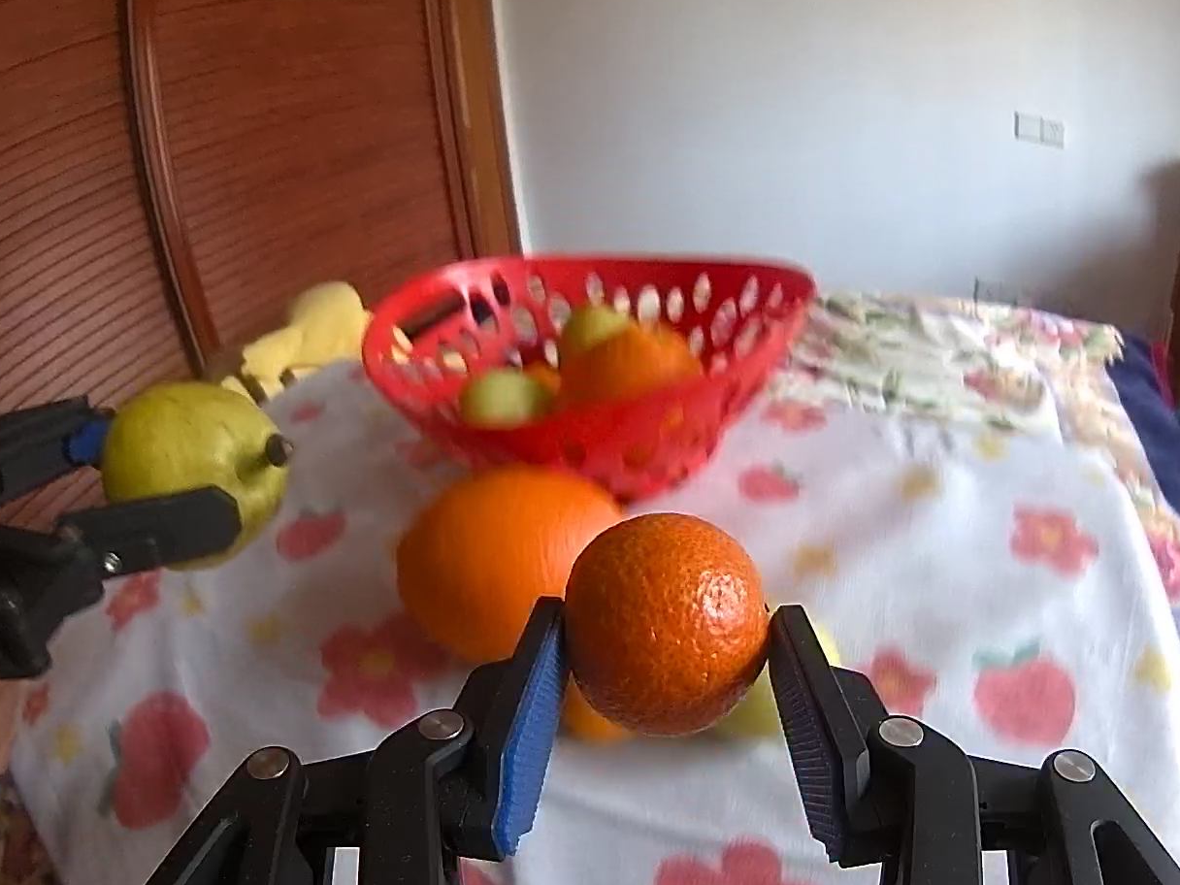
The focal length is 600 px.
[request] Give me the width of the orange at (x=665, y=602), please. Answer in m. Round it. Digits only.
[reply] 0.04
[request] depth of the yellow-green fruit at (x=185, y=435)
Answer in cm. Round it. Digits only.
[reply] 12
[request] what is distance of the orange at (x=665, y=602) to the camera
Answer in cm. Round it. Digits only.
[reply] 10
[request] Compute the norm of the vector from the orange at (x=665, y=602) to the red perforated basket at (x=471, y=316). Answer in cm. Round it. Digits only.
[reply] 33
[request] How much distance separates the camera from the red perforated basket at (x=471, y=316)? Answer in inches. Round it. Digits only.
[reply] 15
